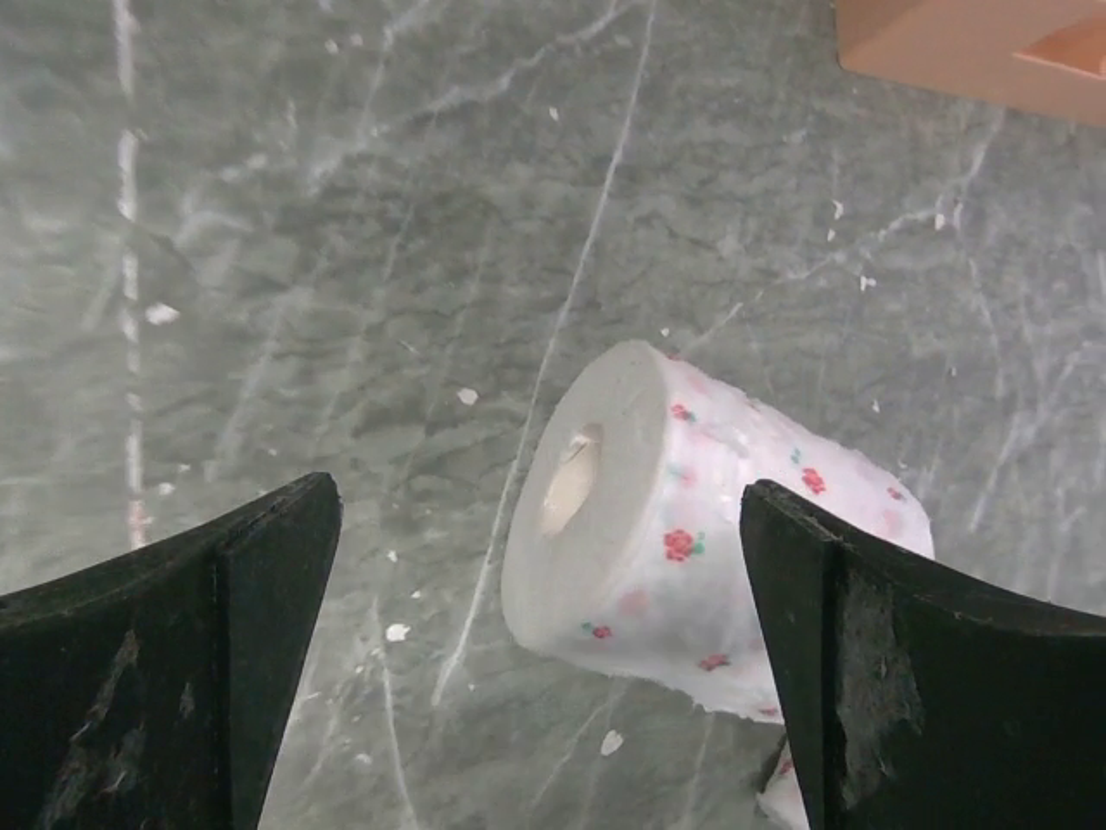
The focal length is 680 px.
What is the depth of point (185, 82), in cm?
24.1
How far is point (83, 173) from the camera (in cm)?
22.7
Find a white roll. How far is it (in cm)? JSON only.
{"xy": [624, 562], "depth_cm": 19.0}
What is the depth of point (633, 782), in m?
0.292
